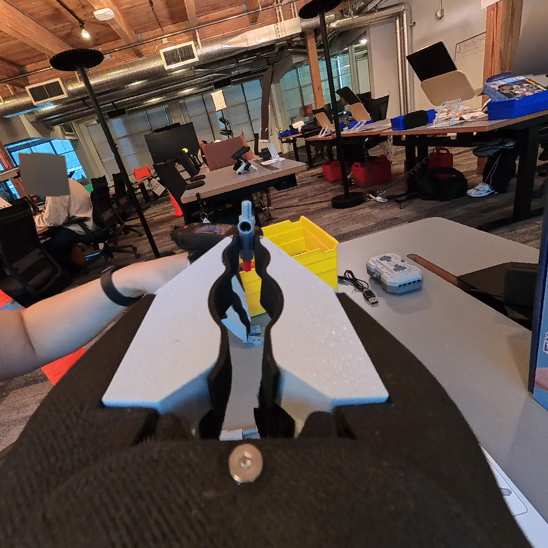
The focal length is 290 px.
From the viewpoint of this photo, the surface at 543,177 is 2.708 metres away.
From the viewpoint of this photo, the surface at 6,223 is 1.800 metres away.
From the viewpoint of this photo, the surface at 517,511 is 0.244 metres away.
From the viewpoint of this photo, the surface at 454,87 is 2.049 metres away.
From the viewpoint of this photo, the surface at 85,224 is 2.993 metres away.
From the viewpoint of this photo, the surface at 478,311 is 0.446 metres away.
